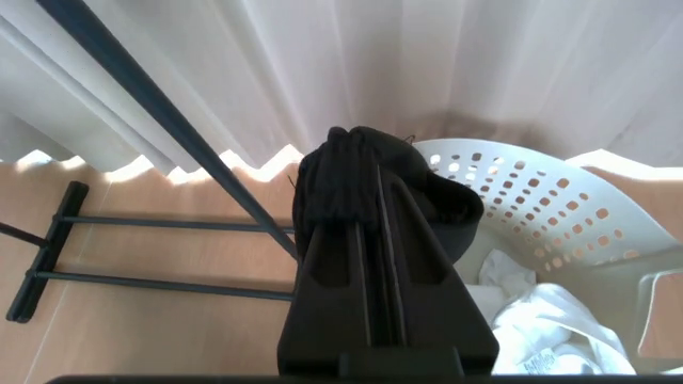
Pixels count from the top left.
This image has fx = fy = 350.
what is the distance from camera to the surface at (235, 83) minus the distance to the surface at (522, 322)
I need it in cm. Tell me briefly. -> by 29.4cm
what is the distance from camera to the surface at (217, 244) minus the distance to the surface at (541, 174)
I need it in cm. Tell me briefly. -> by 34.5cm
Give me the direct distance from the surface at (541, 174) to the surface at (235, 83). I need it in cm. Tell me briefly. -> 60.3cm or so.
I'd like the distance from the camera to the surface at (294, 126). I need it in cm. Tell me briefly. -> Depth: 78.8cm.
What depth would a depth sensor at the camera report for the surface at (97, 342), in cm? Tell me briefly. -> 84.6cm or so.
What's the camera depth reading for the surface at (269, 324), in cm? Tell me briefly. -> 80.5cm.
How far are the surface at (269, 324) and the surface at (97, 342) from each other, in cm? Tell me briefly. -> Roughly 43.9cm in a straight line.
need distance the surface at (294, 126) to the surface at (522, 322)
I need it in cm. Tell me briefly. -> It's about 57.8cm.
